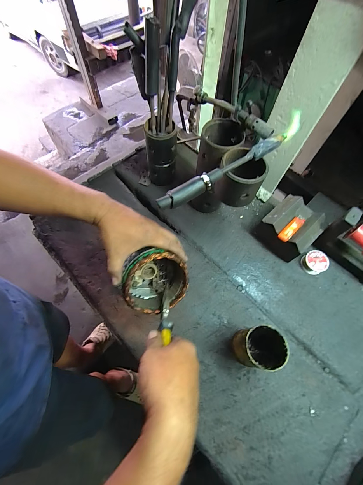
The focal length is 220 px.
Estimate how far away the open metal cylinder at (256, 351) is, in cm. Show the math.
Opposite edges: (231, 347), (288, 347)
Actual size ≈ 11.4 cm
Apparent size = 288 - 231 = 57 px
Depth = focal length · actual size / apparent size = 220 · 11.4 / 57 = 44.0 cm
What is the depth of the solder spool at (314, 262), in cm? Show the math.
Opposite edges: (299, 262), (329, 262)
Actual size ≈ 7.7 cm
Apparent size = 329 - 299 = 30 px
Depth = focal length · actual size / apparent size = 220 · 7.7 / 30 = 56.5 cm
